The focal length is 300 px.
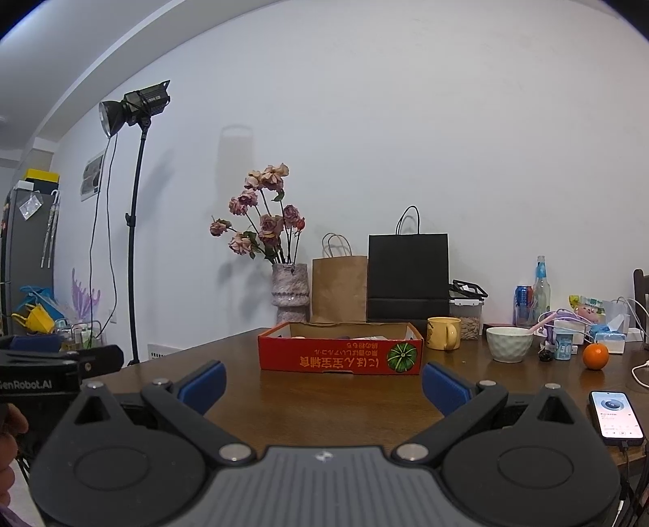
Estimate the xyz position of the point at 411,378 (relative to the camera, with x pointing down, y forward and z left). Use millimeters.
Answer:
(160, 532, -158)

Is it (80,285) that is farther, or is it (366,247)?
(80,285)

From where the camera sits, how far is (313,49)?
3.500ft

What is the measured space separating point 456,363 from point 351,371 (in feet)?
0.787

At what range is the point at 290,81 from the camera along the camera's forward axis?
43.66 inches

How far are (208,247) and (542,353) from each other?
129.4 cm

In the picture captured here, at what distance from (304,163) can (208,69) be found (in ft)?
3.163

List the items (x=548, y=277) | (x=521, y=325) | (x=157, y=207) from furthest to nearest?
(x=157, y=207) > (x=548, y=277) > (x=521, y=325)

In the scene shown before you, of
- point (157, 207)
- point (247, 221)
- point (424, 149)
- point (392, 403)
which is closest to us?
point (392, 403)

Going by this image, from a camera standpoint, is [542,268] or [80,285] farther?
[80,285]

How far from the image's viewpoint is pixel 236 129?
1203mm

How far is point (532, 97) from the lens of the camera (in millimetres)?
786

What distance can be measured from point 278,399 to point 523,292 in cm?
81.7

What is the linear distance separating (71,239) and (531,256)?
292.4cm

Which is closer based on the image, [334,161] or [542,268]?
[542,268]

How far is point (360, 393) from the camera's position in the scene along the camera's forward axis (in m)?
0.467

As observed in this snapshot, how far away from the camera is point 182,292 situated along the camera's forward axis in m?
1.326

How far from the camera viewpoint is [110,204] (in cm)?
154.5

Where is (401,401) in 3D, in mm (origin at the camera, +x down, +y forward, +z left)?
(167, 430, -115)

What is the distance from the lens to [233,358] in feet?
2.239

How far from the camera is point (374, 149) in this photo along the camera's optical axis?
3.324ft

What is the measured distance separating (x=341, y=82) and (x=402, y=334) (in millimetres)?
1028

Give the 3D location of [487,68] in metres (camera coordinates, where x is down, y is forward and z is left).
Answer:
(-0.910, 0.836, -0.653)
